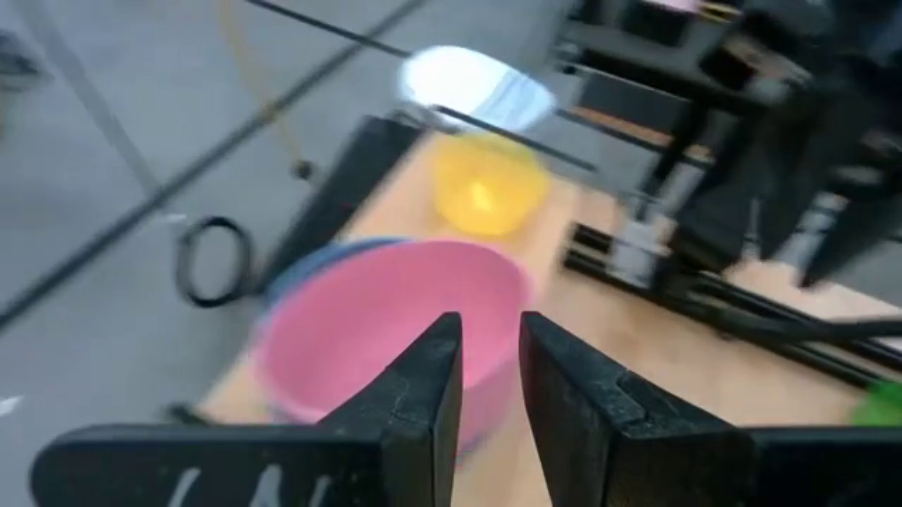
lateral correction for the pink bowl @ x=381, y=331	left
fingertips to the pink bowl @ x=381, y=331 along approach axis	18.2cm
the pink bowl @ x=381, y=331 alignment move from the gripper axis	6.1cm to the left and 10.0cm down
